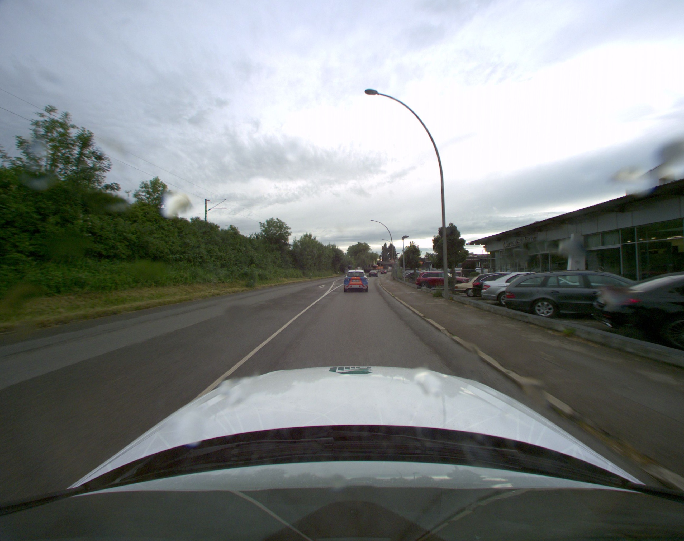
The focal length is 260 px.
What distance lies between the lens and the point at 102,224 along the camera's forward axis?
12.0m

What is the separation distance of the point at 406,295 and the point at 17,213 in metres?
16.3

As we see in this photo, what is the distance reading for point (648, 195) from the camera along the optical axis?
13882mm

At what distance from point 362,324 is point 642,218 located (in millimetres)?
18664

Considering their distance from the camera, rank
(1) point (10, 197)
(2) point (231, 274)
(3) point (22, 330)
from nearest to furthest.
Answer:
(3) point (22, 330) → (1) point (10, 197) → (2) point (231, 274)

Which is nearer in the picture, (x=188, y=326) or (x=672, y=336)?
(x=672, y=336)

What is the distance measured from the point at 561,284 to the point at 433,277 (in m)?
14.0

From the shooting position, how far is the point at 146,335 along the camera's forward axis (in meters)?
5.98

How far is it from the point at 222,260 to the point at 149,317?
1434cm

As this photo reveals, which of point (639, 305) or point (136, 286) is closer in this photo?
point (639, 305)

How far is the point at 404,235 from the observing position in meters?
27.0

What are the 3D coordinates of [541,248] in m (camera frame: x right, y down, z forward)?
(17.81, -1.80, 23.44)

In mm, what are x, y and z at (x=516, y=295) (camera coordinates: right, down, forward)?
(5739, 888, 8673)

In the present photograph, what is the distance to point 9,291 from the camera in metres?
7.87

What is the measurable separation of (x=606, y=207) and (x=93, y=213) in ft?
95.0

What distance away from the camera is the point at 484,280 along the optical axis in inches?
467

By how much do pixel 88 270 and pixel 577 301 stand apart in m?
18.0

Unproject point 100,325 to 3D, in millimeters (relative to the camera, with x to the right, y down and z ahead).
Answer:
(-6882, 1547, 7139)

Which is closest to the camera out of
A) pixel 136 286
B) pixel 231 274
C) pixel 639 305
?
pixel 639 305

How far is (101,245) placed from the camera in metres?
11.7

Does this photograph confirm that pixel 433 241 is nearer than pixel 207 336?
No

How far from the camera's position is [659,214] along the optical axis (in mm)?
13783

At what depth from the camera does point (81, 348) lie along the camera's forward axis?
5012mm
